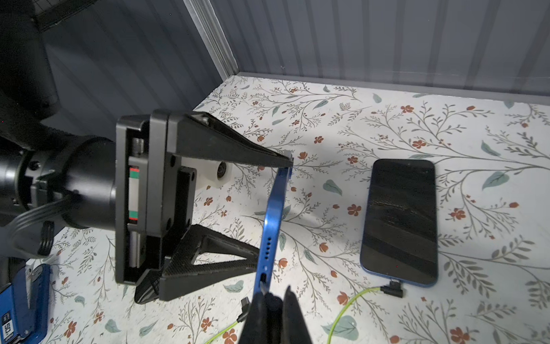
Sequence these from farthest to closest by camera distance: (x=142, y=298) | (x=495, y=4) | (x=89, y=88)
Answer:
(x=89, y=88)
(x=495, y=4)
(x=142, y=298)

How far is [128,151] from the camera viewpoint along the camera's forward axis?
0.126 metres

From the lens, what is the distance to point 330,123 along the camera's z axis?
0.407 m

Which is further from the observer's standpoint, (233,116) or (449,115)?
(233,116)

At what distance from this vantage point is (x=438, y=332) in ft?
0.633

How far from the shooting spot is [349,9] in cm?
40.6

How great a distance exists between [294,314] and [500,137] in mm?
357

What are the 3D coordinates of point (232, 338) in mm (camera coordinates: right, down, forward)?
(-46, 169, 243)

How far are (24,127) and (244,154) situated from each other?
0.121m

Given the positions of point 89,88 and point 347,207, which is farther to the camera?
point 89,88

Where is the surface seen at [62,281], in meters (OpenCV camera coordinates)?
(-0.360, 0.173, 0.384)

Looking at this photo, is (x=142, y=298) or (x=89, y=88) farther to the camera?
(x=89, y=88)

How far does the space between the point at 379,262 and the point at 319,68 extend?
1.416 feet

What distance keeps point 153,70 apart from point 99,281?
46.5cm

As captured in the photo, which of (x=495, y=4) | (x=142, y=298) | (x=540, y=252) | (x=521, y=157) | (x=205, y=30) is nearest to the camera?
(x=142, y=298)

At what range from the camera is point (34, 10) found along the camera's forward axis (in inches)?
4.86

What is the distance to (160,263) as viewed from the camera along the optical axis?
0.158 meters

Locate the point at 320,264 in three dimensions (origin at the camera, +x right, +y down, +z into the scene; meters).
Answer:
(0.053, 0.101, 0.262)

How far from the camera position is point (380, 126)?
36.1 cm

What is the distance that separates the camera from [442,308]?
0.662ft

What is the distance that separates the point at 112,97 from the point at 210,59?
0.288 m

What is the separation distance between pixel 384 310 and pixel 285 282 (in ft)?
0.345

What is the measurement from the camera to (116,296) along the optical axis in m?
0.328
